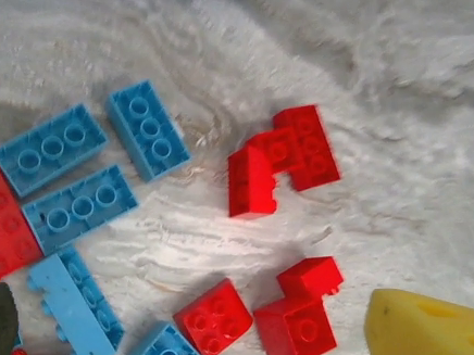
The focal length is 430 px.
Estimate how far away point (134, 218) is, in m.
0.29
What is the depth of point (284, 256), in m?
0.32
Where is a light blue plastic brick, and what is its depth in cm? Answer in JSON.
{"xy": [89, 325], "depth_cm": 22.9}
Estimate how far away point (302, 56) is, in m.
0.38
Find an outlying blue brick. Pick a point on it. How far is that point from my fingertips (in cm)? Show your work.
Where the fingertips would meet: pixel (186, 312), depth ≈ 9.3 cm
Outlying blue brick: pixel (82, 206), depth ≈ 26.2 cm
Forward = object depth - fingertip depth = 26.2 - 9.3 = 16.9 cm
Right of the fingertips ≈ -6.2 cm
Down from the fingertips ≈ -0.2 cm
Total distance = √(forward² + right² + down²) = √(16.9² + (-6.2)² + (-0.2)²) = 18.0 cm
